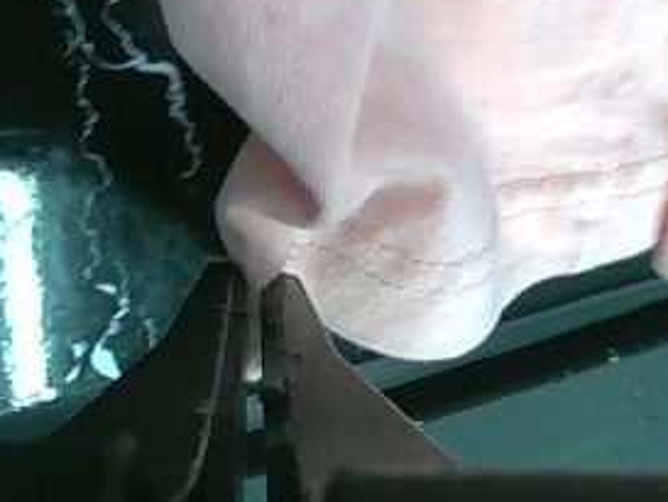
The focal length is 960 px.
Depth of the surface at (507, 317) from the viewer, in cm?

23.3

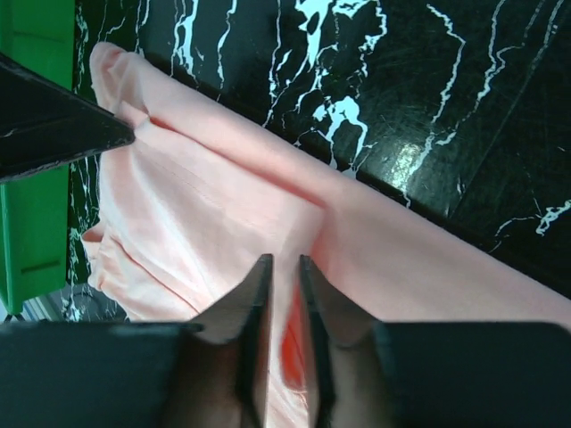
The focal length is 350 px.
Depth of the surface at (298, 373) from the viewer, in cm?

18.3

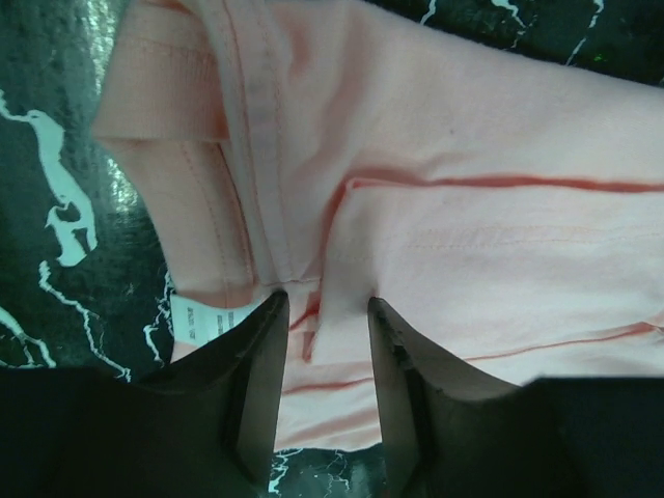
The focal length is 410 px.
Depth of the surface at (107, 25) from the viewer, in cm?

9.6

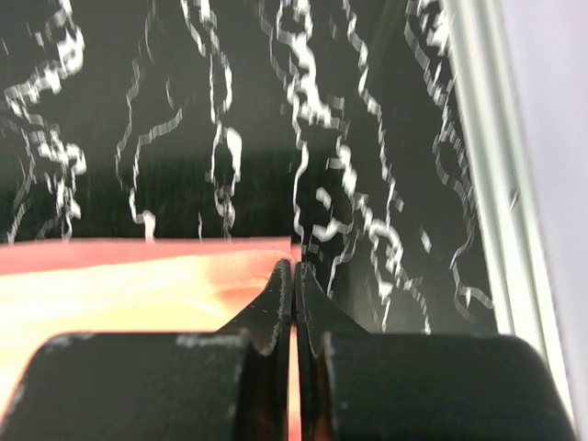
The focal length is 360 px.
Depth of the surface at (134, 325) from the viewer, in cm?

18.1

